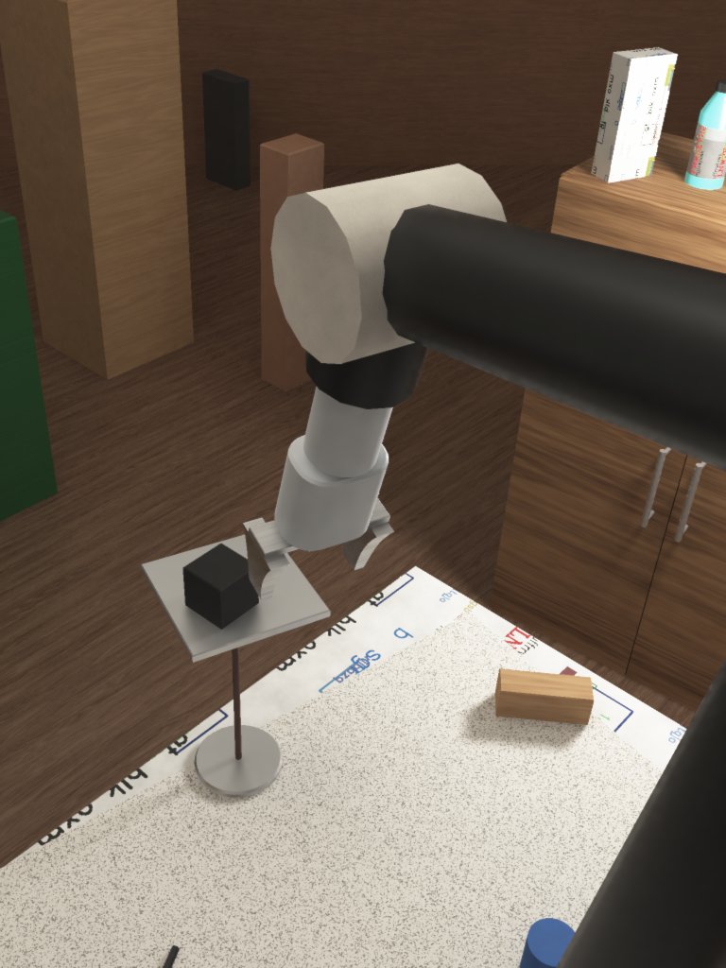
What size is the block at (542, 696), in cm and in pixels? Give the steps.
Real size: about 9.8 cm
Endpoints: (495, 692), (593, 701)
Size in the image = sqrt((593 - 495)^2 + (701 - 692)^2) = 98 px
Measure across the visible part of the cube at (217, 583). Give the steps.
Real size: about 5.7 cm
Endpoints: (200, 557), (238, 616)
Size in the image = sqrt((238 - 200)^2 + (616 - 557)^2) = 70 px
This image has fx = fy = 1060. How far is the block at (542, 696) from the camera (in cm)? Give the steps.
Depth = focal length * real size / size in the image = 1060 * 9.8 / 98 = 106.0 cm
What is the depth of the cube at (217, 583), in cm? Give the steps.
Depth = focal length * real size / size in the image = 1060 * 5.7 / 70 = 86.3 cm
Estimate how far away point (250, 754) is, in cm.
102.1
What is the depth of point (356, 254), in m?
0.464
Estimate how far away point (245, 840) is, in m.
0.952
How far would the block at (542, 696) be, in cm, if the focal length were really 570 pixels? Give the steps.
Depth = focal length * real size / size in the image = 570 * 9.8 / 98 = 57.0 cm
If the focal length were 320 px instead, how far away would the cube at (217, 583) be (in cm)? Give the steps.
Depth = focal length * real size / size in the image = 320 * 5.7 / 70 = 26.1 cm
